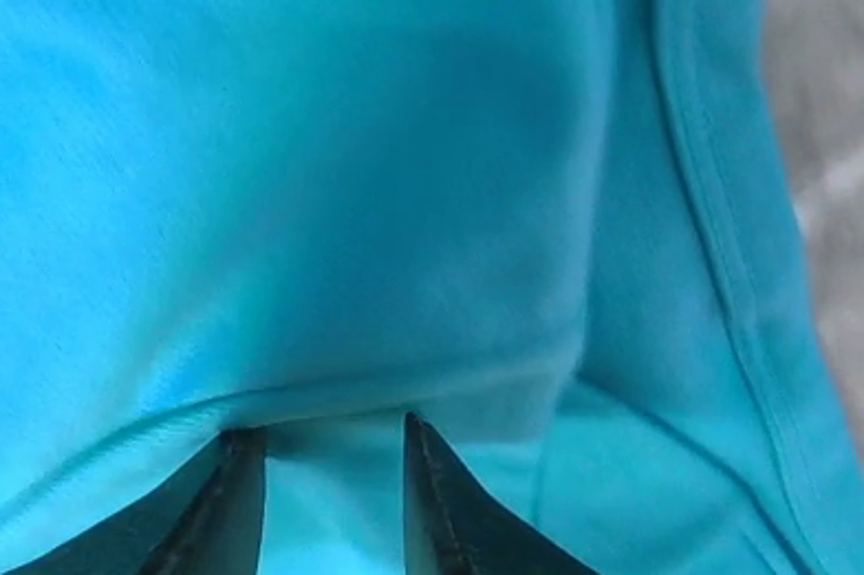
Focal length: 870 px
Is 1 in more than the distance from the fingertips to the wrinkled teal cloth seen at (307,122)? no
